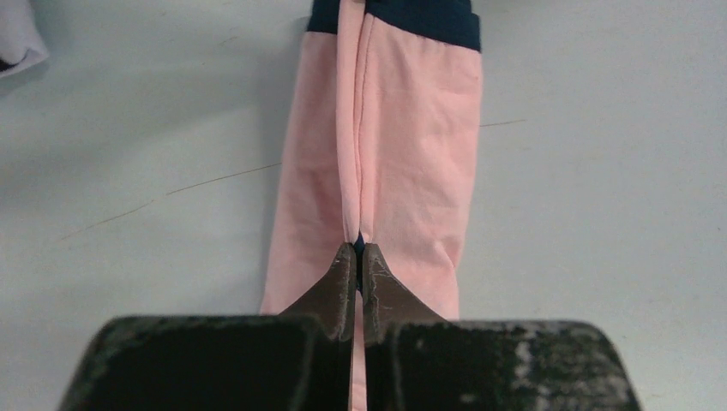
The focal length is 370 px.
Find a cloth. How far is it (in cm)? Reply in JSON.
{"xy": [377, 179], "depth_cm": 16.2}
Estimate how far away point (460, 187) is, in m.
0.168
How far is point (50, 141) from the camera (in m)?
0.203
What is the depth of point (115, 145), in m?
0.200
